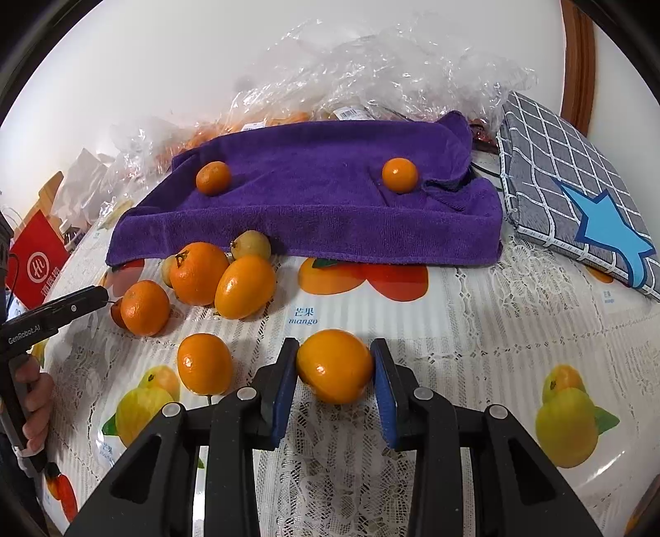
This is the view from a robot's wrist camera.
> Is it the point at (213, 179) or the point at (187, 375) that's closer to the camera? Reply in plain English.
The point at (187, 375), I think.
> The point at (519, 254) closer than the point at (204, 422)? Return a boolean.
false
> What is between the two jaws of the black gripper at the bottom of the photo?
a round orange fruit
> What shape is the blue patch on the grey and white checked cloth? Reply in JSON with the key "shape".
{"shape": "star"}
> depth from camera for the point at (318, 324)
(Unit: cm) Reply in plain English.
Maybe 14.3 cm.
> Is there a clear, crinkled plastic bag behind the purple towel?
Yes, there is crinkled clear plastic behind the towel.
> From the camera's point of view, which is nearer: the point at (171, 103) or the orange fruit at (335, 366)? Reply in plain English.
It looks like the orange fruit at (335, 366) is nearer.
